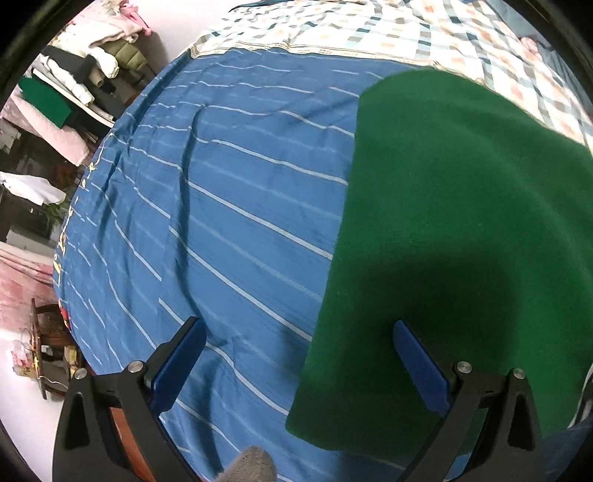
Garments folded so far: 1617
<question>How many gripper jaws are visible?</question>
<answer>There are two gripper jaws visible.</answer>
<question>How far away from the viewer does the point at (288, 76) sit, in mm?</question>
<answer>Around 289mm.</answer>
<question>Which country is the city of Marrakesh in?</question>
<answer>Morocco</answer>
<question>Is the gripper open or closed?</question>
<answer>It's open.</answer>
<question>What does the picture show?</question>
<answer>A gripper with two blue-padded jaws is held over a bed with a blue striped cover and a dark green cloth lying on it.</answer>
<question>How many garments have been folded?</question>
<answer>1617 garments</answer>
